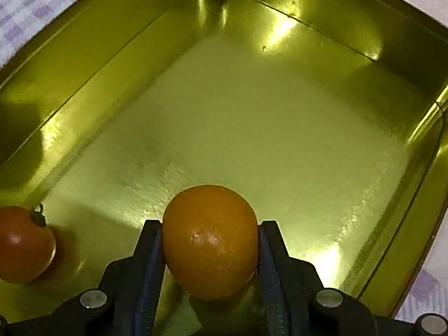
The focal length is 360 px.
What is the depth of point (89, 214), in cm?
15.7
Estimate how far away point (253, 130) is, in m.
0.170
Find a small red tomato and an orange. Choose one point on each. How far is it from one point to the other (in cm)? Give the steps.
Small red tomato: at (20, 243), depth ≈ 12.6 cm
Orange: at (210, 225), depth ≈ 11.1 cm
Difference in the image plane ≈ 7.9 cm
Depth difference = 12.6 - 11.1 = 1.5 cm
Total distance = √(difference in the image plane² + depth difference²) = √(7.9² + 1.5²) = 8.0 cm
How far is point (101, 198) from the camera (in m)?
0.160
